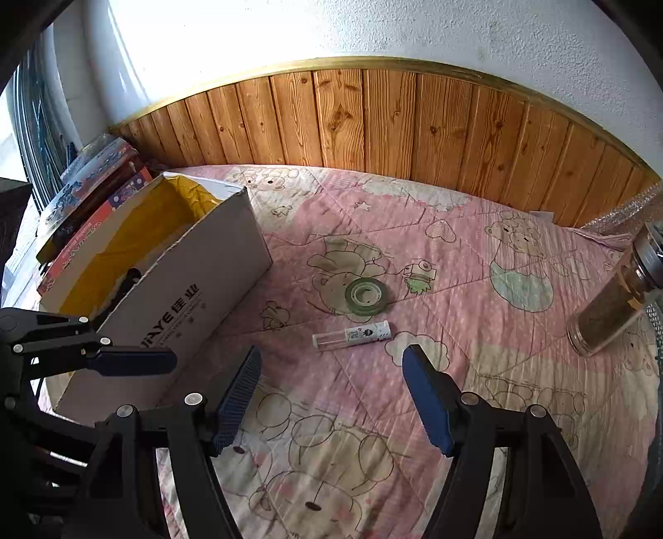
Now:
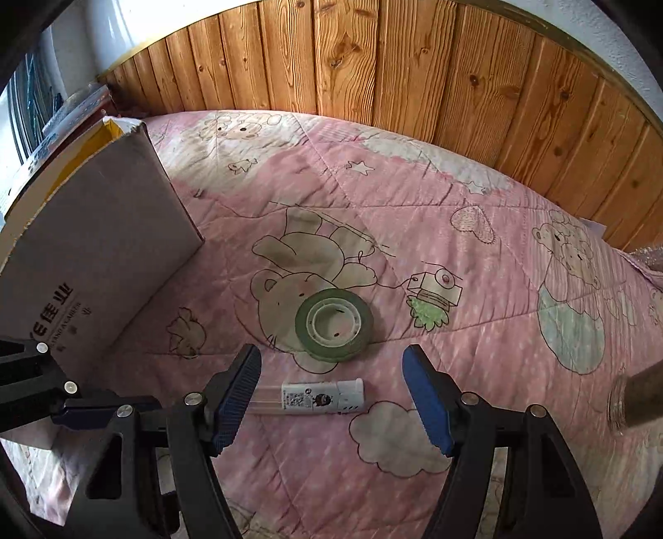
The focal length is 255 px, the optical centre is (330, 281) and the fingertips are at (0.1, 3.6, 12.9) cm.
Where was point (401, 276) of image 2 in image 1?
[399, 268]
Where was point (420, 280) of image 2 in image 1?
[410, 268]
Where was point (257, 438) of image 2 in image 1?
[333, 363]
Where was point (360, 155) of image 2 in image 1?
[361, 197]
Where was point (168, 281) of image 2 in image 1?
[253, 287]
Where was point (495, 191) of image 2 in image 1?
[456, 207]
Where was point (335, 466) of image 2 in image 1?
[381, 372]
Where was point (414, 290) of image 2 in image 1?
[407, 274]
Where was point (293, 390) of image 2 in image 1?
[351, 330]
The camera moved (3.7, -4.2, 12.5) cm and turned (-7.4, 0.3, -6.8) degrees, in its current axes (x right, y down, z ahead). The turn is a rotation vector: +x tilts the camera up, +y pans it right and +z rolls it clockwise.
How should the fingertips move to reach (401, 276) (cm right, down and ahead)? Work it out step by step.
In image 1: (399, 268)
Lens distortion: small
Corrected for the turn = (399, 268) rotated by (7.4, -0.3, 6.8) degrees = (401, 243)
Shift in y = 243 − 276 = -33 px
Pixels from centre = 243 − 281 = -38 px
Depth = (focal length × move down − pixels from centre × move ahead) ÷ shift = (255 × (-4.2) − (-38) × 12.5) ÷ (-33) = (-1071 − (-475)) ÷ (-33) = -596 ÷ (-33) = 18.1 cm
Right of the camera ≈ 5.2 cm
Down from the camera ≈ -0.3 cm
Offset = (right, down, depth) − fingertips = (5.2, -0.3, 18.1) − (0.1, 3.6, 12.9) = (5.1, -3.9, 5.2) cm
Would closing now pinch that exact spot? no
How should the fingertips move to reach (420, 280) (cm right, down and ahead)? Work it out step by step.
In image 1: (410, 268)
Lens distortion: small
Corrected for the turn = (410, 268) rotated by (7.4, -0.3, 6.8) degrees = (412, 244)
Shift in y = 244 − 280 = -36 px
Pixels from centre = 244 − 281 = -37 px
Depth = (focal length × move down − pixels from centre × move ahead) ÷ shift = (255 × (-4.2) − (-37) × 12.5) ÷ (-36) = (-1071 − (-462.5)) ÷ (-36) = -608.5 ÷ (-36) = 16.9 cm
Right of the camera ≈ 6.3 cm
Down from the camera ≈ -0.1 cm
Offset = (right, down, depth) − fingertips = (6.3, -0.1, 16.9) − (0.1, 3.6, 12.9) = (6.2, -3.7, 4.0) cm
Would closing now pinch that exact spot? no
